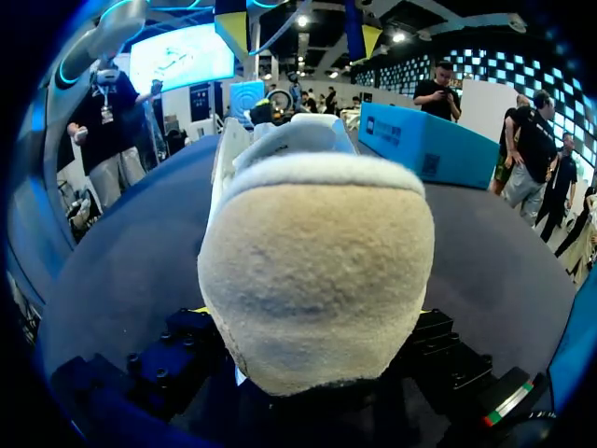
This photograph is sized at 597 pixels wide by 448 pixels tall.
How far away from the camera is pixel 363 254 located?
4.5cm

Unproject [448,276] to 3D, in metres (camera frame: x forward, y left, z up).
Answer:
(0.157, -0.137, -0.047)

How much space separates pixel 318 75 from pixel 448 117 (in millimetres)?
4990

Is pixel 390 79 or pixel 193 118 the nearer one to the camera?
pixel 193 118

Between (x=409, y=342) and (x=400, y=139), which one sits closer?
(x=409, y=342)

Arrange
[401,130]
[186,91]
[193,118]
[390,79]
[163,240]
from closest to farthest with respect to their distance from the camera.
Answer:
[163,240], [401,130], [186,91], [193,118], [390,79]

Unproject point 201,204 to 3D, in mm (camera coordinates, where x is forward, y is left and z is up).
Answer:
(247, 157, 35)

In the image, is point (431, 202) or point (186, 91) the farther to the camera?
point (186, 91)

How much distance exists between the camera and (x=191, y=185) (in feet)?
0.992

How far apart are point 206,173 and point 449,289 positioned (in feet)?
1.416

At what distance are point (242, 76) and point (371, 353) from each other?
560.9 centimetres

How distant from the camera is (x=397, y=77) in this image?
13.306ft

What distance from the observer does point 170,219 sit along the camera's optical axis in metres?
0.217

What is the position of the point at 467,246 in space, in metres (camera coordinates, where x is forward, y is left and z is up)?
(0.193, -0.201, -0.022)

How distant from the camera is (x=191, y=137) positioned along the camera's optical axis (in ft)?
11.668

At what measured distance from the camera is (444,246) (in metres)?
0.194

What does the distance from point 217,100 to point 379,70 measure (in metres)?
4.715

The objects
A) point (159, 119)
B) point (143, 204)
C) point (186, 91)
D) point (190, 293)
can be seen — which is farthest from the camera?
point (186, 91)

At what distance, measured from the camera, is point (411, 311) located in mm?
52

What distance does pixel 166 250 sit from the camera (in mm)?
171

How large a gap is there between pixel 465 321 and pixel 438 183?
33.5 centimetres

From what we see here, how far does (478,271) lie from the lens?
16.0 centimetres

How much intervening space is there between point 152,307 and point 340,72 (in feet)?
21.930
